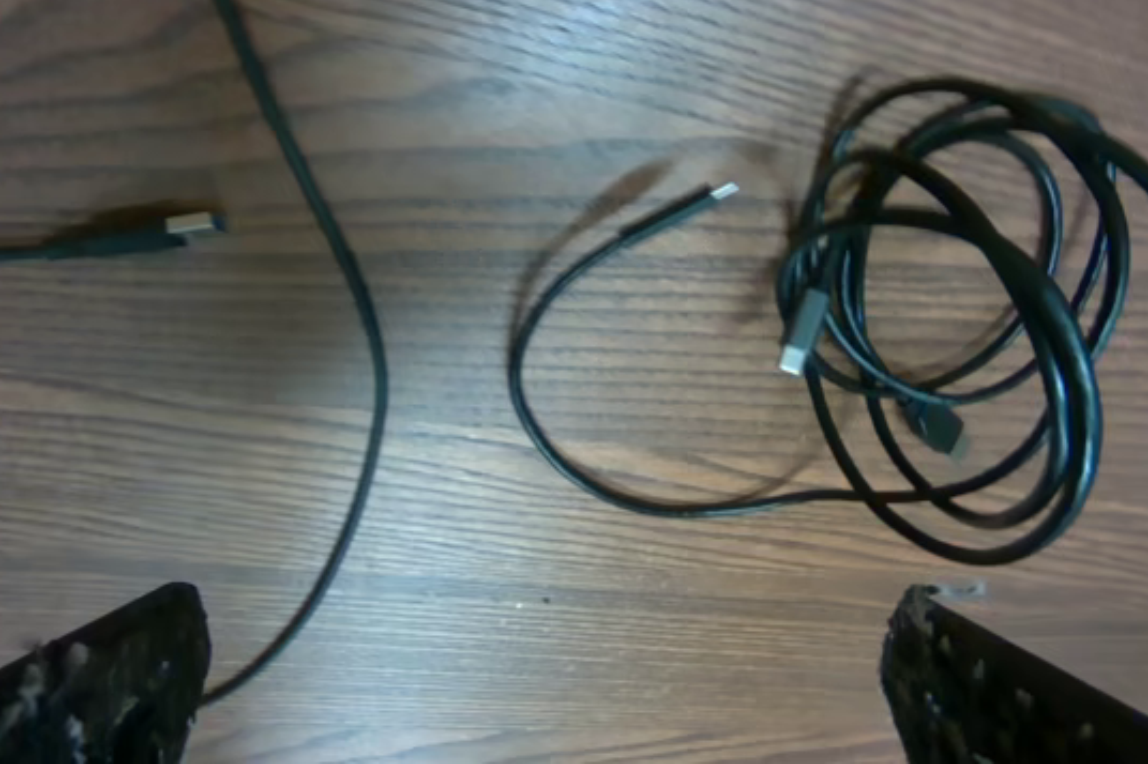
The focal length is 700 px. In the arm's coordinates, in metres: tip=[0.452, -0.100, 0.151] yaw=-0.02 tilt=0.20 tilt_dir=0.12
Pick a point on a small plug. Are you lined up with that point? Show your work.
Small plug: at (932, 420)
Where the gripper would land: (462, 290)
Error right in the image: about 0.194 m
Error up in the image: about -0.065 m
Image right, in the arm's axes = (cos(yaw), sin(yaw)) = (cos(-0.02), sin(-0.02)) = (1.000, -0.020)
Image up, in the arm's axes = (-sin(yaw), cos(yaw)) = (0.020, 1.000)
Move = error right * image right + error up * image up = 0.194 * (1.000, -0.020) + (-0.065) * (0.020, 1.000) = (0.193, -0.069) m
New position = tip + move = (0.452, -0.100) + (0.193, -0.069) = (0.645, -0.169) m
Distance to move = sqrt(0.193^2 + (-0.069)^2) = 0.205 m
Lined up (within 0.02 m)? 0.205 >= 0.02, so no
